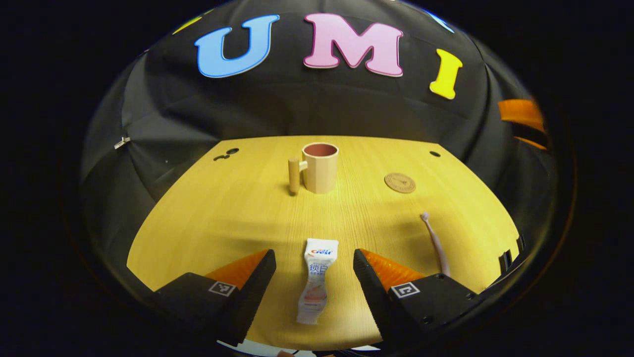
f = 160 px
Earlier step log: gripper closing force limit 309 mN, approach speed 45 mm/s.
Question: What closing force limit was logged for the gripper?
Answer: The logged closing force limit was 309 mN.

Question: Estimate the distance that separates the pale pink toothbrush located at x=434, y=241 and the tan cup located at x=320, y=167.
Answer: The straight-line distance between the pale pink toothbrush located at x=434, y=241 and the tan cup located at x=320, y=167 is 293 mm.

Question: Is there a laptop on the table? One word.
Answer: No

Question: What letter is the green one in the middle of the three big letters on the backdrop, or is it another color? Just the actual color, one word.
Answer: Pink

Question: Estimate the camera's range to the pale pink toothbrush located at x=434, y=241.
Answer: The pale pink toothbrush located at x=434, y=241 is at a depth of 228 mm.

Question: The wooden desktop located at x=237, y=208 or the round brown coaster located at x=400, y=182: which one is nearer the camera?
Answer: Of the two, the wooden desktop located at x=237, y=208 and the round brown coaster located at x=400, y=182, the one nearest the camera is the wooden desktop.

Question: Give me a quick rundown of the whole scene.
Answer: A fisheye view of a light wooden table against dark fabric, with big colored letters U, M and I on the backdrop. On the table are a mug, a round coaster, a toothbrush and a white tube with blue print. Black and orange gripper fingers reach in from the bottom on either side of the tube.

